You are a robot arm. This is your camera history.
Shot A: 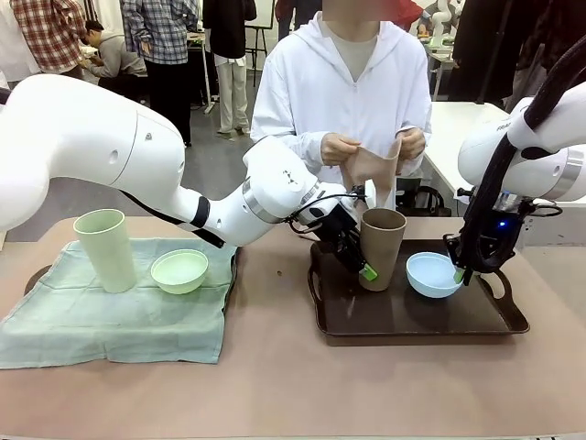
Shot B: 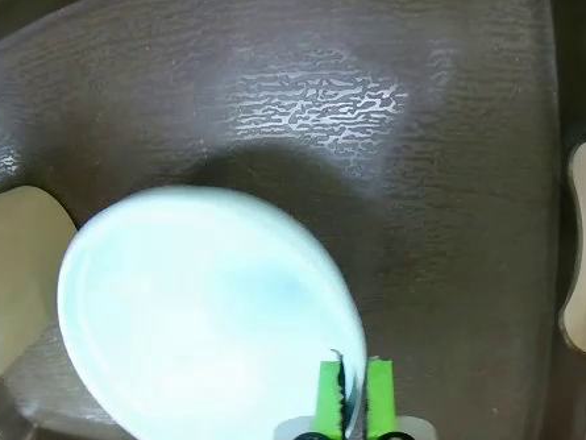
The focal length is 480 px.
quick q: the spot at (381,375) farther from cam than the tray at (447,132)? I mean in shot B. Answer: Nope.
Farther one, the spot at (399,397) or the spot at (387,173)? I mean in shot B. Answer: The spot at (399,397).
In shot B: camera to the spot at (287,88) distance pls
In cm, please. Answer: Approx. 17.1 cm.
